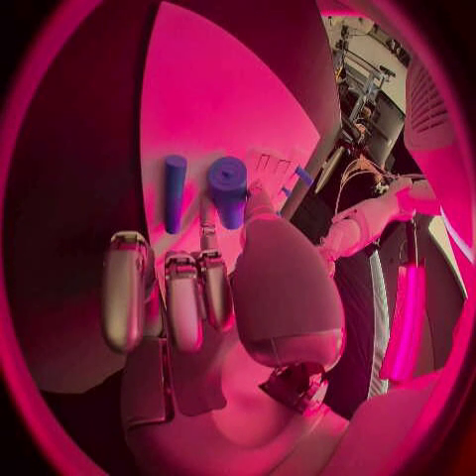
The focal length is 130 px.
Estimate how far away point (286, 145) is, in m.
0.18
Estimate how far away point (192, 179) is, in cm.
10.5
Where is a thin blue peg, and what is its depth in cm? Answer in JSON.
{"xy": [175, 193], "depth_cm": 8.1}
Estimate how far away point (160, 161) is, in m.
0.08
